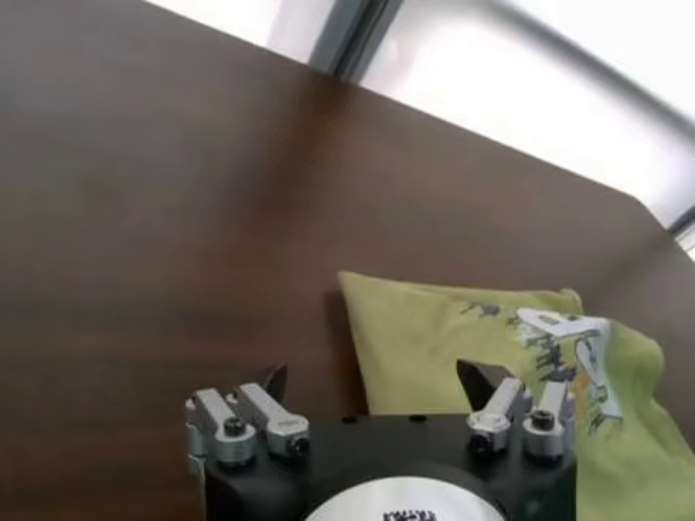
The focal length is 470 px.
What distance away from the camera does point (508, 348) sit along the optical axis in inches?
12.73

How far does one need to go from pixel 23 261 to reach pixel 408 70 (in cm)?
70.6

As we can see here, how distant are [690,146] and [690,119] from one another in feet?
0.301

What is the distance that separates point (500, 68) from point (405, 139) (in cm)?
40.7

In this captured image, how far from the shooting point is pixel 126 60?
398mm

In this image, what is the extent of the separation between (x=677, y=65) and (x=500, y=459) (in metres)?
1.080

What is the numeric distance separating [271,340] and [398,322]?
3.41 inches

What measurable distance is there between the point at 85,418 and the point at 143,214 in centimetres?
13.5

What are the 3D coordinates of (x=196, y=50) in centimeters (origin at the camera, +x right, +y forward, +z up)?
(-15.0, 46.2, 20.7)

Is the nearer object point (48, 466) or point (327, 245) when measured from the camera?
point (48, 466)

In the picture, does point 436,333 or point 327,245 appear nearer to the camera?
point 436,333

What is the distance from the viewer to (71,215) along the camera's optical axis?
0.894ft

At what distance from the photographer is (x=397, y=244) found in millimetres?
408

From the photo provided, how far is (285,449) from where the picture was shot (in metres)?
0.146

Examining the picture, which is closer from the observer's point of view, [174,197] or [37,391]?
[37,391]

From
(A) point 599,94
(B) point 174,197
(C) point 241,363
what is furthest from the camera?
(A) point 599,94

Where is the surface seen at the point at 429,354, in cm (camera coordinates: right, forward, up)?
(5.4, 30.6, -6.2)

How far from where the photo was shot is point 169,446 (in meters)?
0.217

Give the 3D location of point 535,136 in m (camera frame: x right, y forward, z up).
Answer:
(0.400, 0.979, 0.263)

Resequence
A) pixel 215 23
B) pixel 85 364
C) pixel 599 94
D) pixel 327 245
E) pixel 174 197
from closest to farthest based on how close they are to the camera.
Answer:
pixel 85 364
pixel 174 197
pixel 327 245
pixel 215 23
pixel 599 94

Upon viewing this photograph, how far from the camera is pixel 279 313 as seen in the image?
29.8cm

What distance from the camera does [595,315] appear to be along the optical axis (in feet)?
1.640

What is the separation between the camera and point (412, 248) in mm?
415
